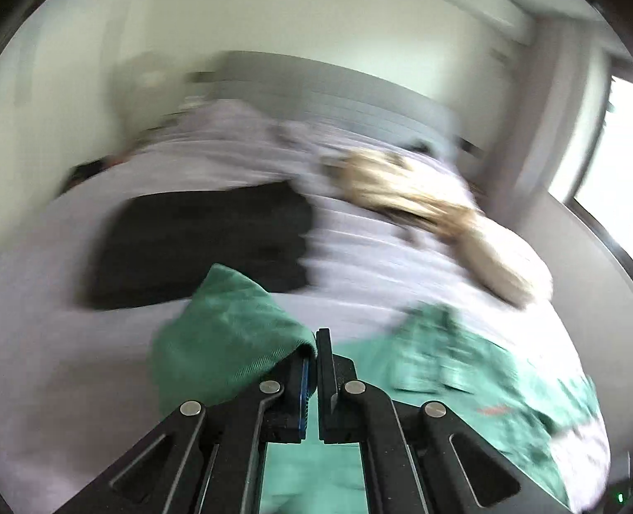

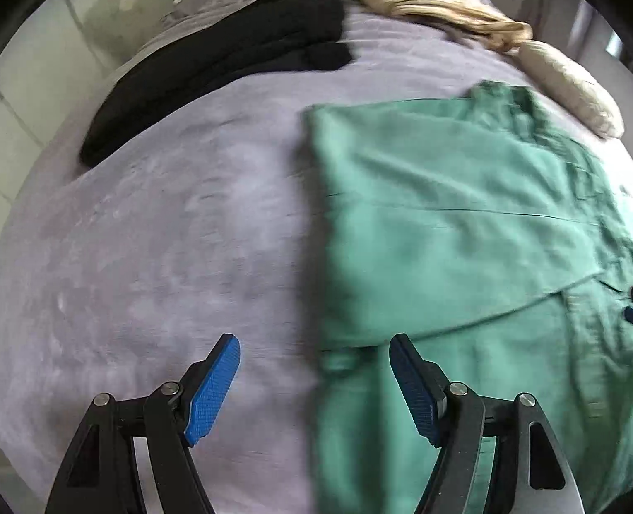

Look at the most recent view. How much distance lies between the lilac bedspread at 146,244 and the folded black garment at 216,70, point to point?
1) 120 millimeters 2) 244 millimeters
2
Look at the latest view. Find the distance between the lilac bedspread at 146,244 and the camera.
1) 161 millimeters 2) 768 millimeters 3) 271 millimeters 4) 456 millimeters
1
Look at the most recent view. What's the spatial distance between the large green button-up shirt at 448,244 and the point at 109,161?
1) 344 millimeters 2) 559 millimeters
1
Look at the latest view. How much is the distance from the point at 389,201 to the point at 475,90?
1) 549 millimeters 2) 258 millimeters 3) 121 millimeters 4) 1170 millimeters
2
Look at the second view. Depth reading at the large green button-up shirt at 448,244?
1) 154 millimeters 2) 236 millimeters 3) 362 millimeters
1
